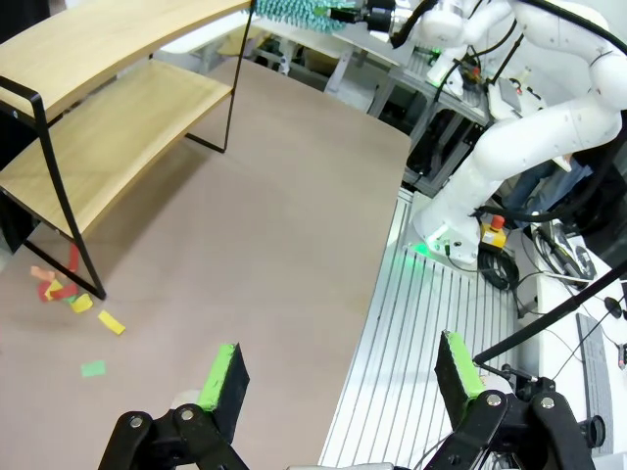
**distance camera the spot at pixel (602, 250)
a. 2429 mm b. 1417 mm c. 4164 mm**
a

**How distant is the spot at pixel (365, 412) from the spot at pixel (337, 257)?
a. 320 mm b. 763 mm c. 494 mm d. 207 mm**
a

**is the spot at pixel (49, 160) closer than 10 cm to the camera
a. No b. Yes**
a

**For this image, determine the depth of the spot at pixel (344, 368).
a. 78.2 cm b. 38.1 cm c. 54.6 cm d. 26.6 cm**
c

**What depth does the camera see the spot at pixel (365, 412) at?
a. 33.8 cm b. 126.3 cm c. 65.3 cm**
c

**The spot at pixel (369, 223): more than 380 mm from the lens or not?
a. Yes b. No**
a

